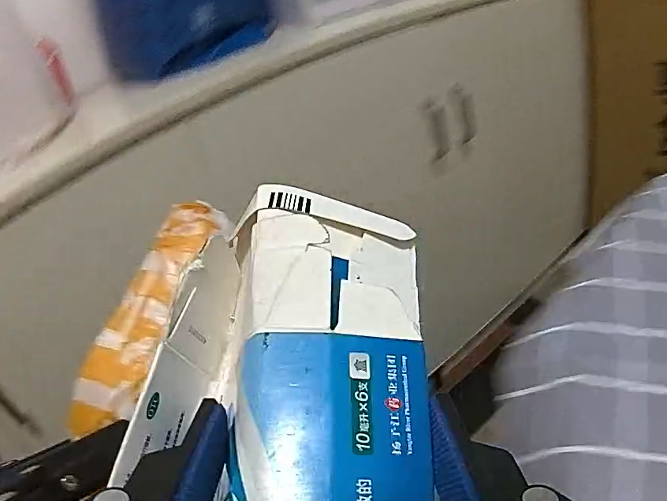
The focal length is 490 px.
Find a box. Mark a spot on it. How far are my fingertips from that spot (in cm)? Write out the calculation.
Where the fingertips would meet: pixel (329, 418), depth ≈ 12.9 cm
Box: pixel (294, 323), depth ≈ 12.3 cm
Forward = object depth - fingertip depth = 12.3 - 12.9 = -0.6 cm
Right of the fingertips ≈ -0.9 cm
Down from the fingertips ≈ -2.7 cm
Straight-line distance = √(forward² + right² + down²) = √((-0.6)² + (-0.9)² + (-2.7)²) = 2.9 cm
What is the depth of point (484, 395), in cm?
100.5
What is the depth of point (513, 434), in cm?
19.6
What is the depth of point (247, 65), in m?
0.535
